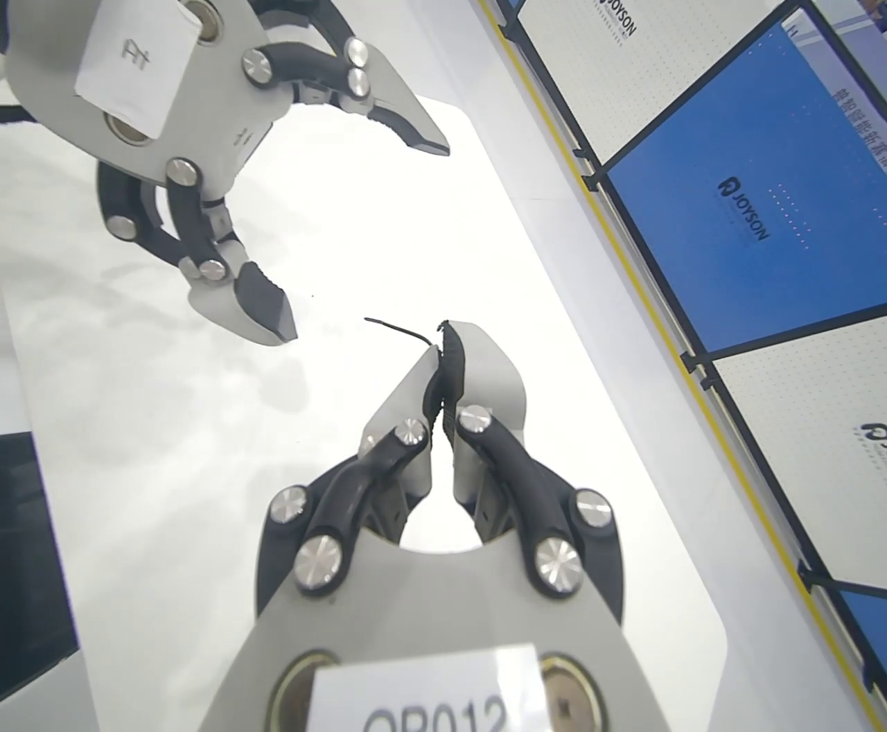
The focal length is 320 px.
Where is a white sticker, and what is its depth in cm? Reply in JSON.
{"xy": [494, 690], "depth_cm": 4.4}
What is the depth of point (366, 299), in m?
0.35
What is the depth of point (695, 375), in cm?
197.1
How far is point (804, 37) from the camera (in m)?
1.35
